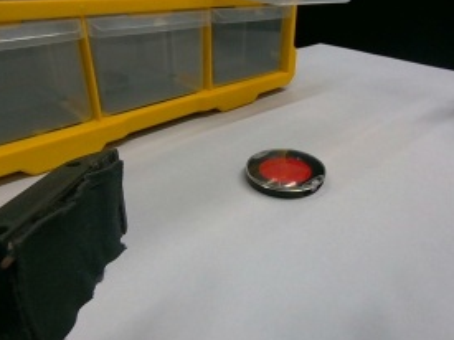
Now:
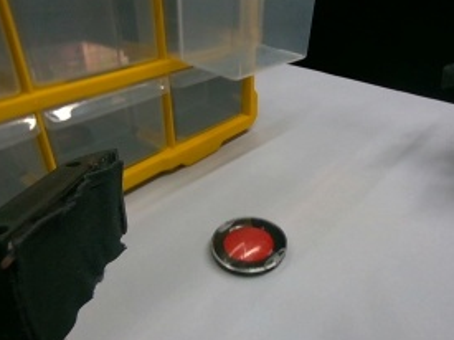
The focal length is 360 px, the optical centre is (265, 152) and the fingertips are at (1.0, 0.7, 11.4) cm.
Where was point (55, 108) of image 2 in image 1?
[99, 17]
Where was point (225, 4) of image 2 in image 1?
out of view
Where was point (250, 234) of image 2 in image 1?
[287, 161]
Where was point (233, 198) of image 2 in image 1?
[268, 139]
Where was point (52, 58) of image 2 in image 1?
out of view
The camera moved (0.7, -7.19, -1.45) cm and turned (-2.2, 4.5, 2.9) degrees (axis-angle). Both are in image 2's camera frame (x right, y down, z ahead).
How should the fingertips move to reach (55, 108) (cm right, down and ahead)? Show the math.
Match in image 1: (99, 17)
Lens distortion: small
With the camera's turn undone = (99, 17) rotated by (2.2, -4.5, -2.9) degrees = (53, 5)
Disparity in y = 5 - 108 = -103 px
Pixels from centre = 5 - 152 = -147 px
Depth = (focal length * move down - pixels from centre * move ahead) / disparity = (360 * (-7.19) - (-147) * (-1.45)) / (-103) = (-2588.4 - 213.15) / (-103) = -2801.55 / (-103) = 27.2 cm
Right of the camera ~ -16.1 cm
Down from the camera ~ -3.4 cm
Offset = (right, down, depth) - fingertips = (-16.1, -3.4, 27.2) - (1.0, 0.7, 11.4) = (-17.1, -4.1, 15.8) cm
Is that point where the fingertips would close? no
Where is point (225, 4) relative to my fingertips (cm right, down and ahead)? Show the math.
Match in image 1: out of view, so can't triangulate
Depth by eye ~ 27.7 cm
Right of the camera = (x - centre x) * depth / focal length = (225 - 265) * 27.7 / 360 = -3.1 cm
Down from the camera = (y - centre y) * depth / focal length = (4 - 152) * 27.7 / 360 = -11.4 cm
Offset = (right, down, depth) - fingertips = (-3.1, -11.4, 27.7) - (1.0, 0.7, 11.4) = (-4.1, -12.1, 16.3) cm
Is that point where the fingertips would close? no
